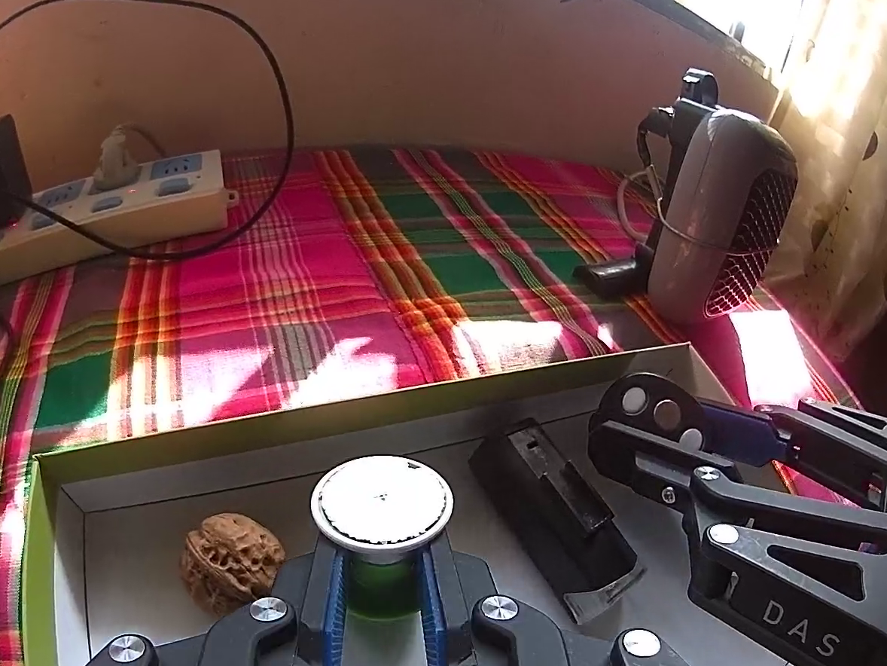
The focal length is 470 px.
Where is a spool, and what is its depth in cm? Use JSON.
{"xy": [381, 508], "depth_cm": 10.6}
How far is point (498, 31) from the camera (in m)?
0.282
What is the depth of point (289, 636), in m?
0.075
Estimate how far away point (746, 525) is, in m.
0.086
